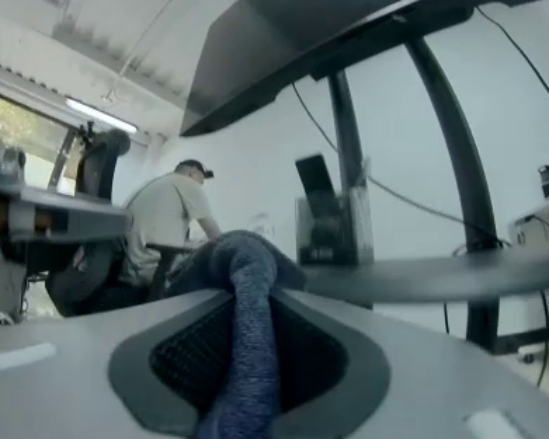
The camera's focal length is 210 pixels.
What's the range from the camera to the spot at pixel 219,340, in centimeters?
9.0 cm

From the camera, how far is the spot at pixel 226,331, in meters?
0.096 m

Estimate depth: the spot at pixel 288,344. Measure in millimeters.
88 mm

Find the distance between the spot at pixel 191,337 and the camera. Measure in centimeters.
7.0 cm

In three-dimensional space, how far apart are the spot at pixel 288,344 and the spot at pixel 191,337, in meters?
0.041 m

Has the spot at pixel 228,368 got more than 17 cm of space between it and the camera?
no

